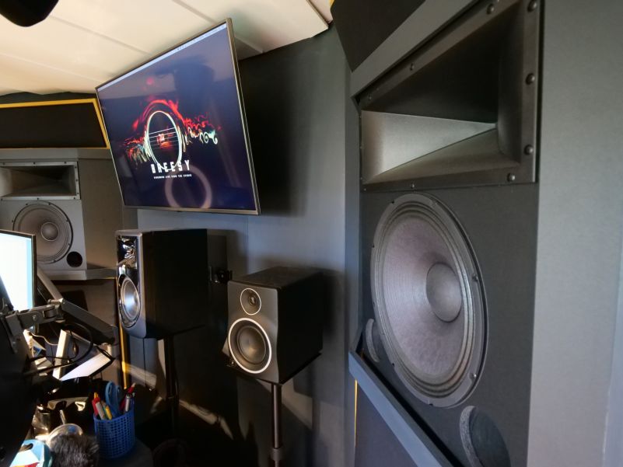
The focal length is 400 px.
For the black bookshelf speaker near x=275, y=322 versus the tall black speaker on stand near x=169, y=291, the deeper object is the tall black speaker on stand.
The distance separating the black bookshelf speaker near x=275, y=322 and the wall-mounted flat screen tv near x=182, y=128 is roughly 92 centimetres.
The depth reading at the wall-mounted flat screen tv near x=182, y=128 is 162 centimetres.
